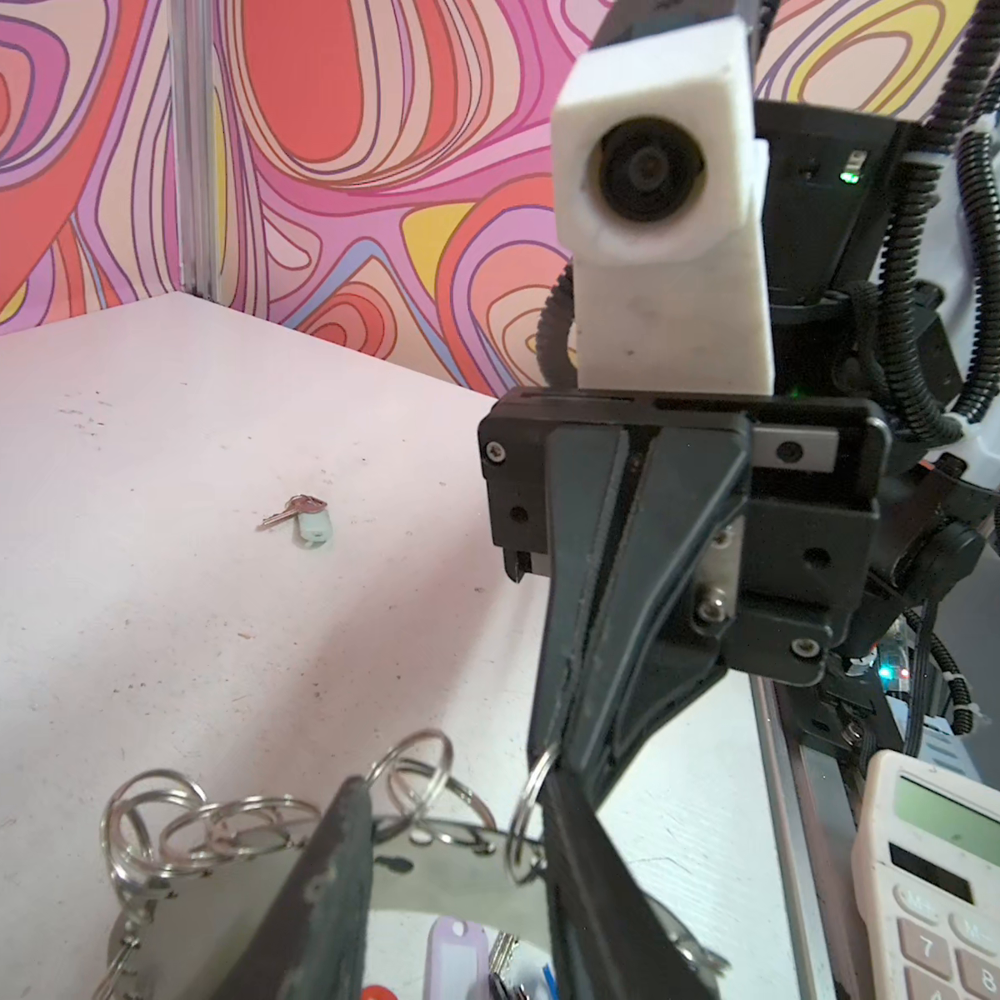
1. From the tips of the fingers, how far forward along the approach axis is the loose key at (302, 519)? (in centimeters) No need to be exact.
approximately 29 centimeters
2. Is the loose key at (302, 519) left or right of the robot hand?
left
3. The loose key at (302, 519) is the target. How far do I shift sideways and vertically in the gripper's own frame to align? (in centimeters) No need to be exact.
left 11 centimeters / down 11 centimeters
